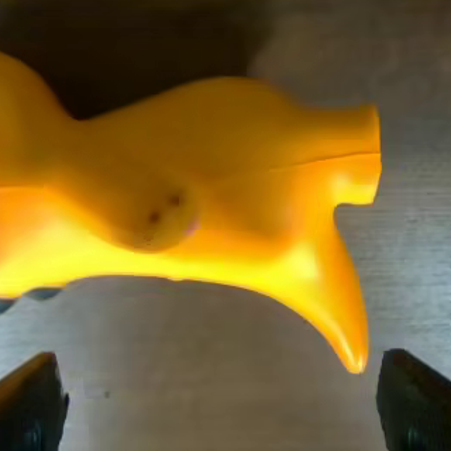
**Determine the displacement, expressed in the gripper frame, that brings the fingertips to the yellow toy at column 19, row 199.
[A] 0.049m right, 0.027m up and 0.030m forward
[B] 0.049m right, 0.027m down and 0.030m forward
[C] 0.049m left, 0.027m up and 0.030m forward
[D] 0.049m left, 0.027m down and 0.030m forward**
[C] 0.049m left, 0.027m up and 0.030m forward

